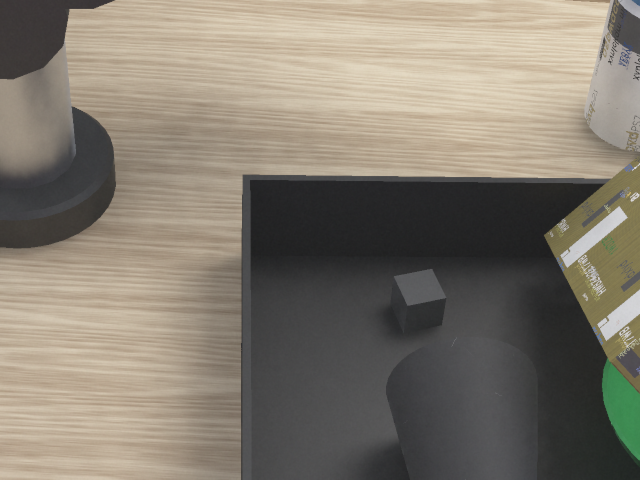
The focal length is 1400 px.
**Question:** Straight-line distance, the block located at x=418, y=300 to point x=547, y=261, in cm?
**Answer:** 12.0 centimetres

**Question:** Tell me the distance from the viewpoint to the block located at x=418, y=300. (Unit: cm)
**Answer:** 91.9 centimetres

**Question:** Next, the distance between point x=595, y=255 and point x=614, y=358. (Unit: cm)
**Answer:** 13.4 centimetres

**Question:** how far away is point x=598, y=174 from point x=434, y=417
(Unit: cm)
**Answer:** 34.0 centimetres

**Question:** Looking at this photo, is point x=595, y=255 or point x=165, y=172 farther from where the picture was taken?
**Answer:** Point x=165, y=172

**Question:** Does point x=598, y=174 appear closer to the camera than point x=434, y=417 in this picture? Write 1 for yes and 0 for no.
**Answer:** 0

